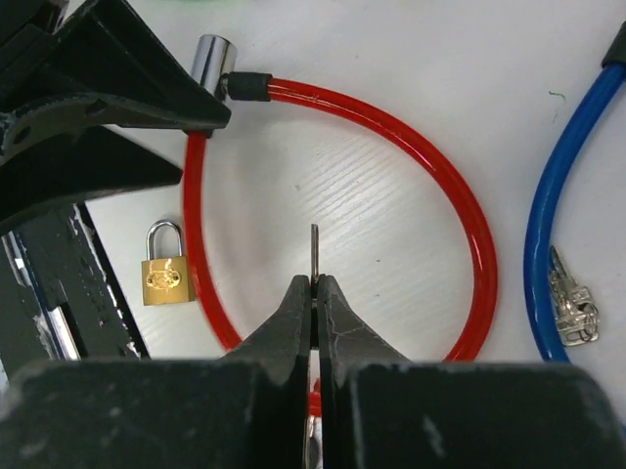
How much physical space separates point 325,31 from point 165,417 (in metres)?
0.287

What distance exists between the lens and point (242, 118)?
0.290 meters

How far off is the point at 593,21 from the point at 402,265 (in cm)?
17.2

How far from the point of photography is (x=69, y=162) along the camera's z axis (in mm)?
225

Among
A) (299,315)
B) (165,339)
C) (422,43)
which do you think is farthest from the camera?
(165,339)

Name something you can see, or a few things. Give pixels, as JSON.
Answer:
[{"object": "blue cable", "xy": [543, 225]}, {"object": "key", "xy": [314, 251]}]

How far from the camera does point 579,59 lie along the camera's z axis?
0.757 feet

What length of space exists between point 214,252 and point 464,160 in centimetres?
17.0

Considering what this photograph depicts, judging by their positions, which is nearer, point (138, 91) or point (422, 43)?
point (138, 91)

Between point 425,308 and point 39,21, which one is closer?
point 39,21

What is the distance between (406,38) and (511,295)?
0.167m

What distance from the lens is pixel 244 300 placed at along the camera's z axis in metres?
0.278

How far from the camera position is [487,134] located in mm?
242

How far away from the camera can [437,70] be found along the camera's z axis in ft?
0.832

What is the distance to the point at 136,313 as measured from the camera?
302mm

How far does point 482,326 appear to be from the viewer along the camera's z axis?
0.226m

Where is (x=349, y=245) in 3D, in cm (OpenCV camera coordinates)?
(2.3, 0.7, 26.0)

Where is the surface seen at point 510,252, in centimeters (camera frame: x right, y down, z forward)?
(11.0, 1.0, 23.3)
